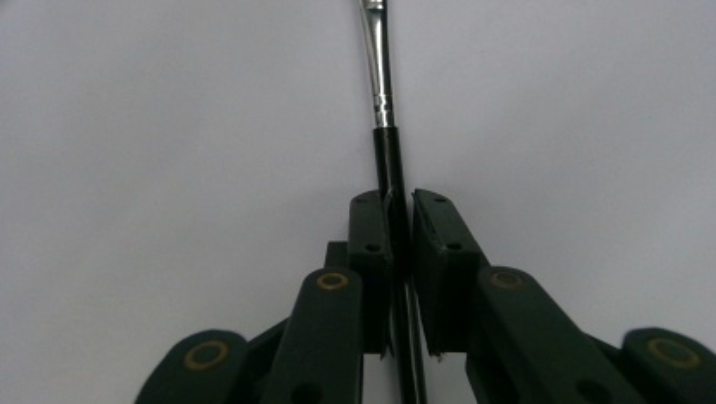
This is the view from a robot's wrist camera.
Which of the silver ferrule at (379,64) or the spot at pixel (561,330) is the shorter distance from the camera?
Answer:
spot at pixel (561,330)
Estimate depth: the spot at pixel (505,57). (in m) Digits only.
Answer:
0.111
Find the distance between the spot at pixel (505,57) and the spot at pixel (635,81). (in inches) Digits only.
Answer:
1.6
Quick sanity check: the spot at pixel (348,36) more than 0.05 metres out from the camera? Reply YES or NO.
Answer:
YES
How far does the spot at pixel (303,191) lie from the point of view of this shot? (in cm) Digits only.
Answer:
11.1
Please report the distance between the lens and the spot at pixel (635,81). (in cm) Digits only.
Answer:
11.0
